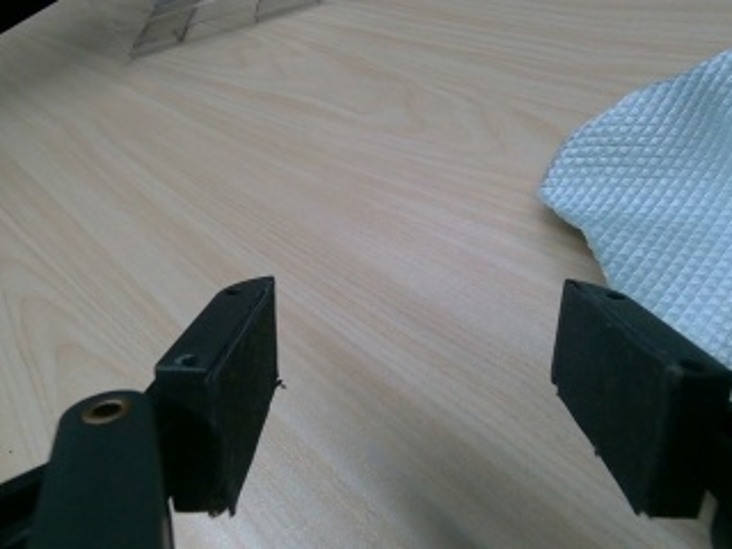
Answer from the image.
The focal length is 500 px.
(1) What depth does the camera see the spot at pixel 621,209 at (centimetres)?
Solution: 14.6 cm
(2) What depth does the camera see the pale blue cloth at 730,195 at (centimetres)?
Solution: 14.1 cm
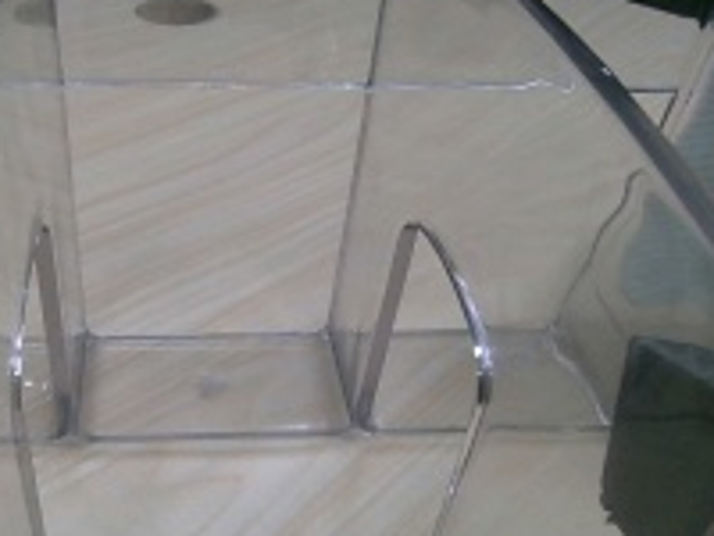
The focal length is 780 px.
(3) What depth does the camera see the spot at pixel 369,369 at (centimetres)?
Solution: 23.3 cm
(4) What depth does the camera see the spot at pixel 465,362 at (centimetres)?
Solution: 25.2 cm
